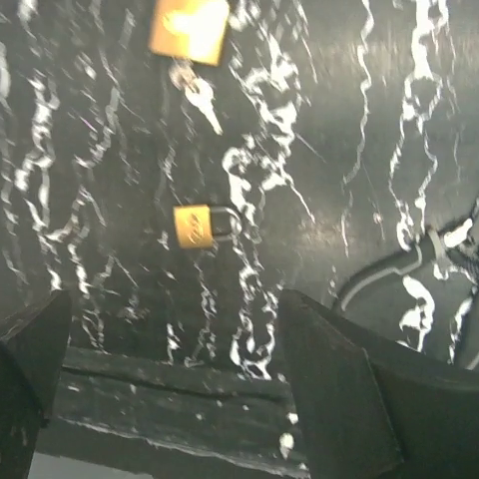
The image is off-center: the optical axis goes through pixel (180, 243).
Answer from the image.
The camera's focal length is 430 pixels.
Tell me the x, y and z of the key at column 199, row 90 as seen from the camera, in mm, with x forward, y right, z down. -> (356, 15, -127)
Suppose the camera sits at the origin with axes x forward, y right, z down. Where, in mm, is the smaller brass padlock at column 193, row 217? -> (380, 11, -24)
